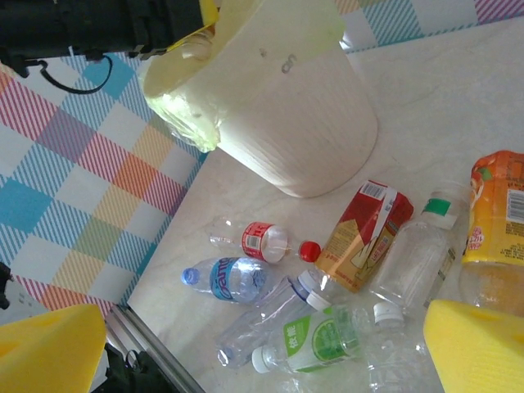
**Question:** Homework: in the wrist camera image, how far above or below the gripper axis is the yellowish liner located at (184, 106) (cm)?
**Answer:** 0.2 up

**Question:** In this wrist-cam shot, is the yellowish liner located at (184, 106) on the left or the right side of the fingers?
**Answer:** left

**Question:** With 15 centimeters more along my pointing direction, would I still be short of the yellowish liner located at (184, 106)? True or false?
**Answer:** True.

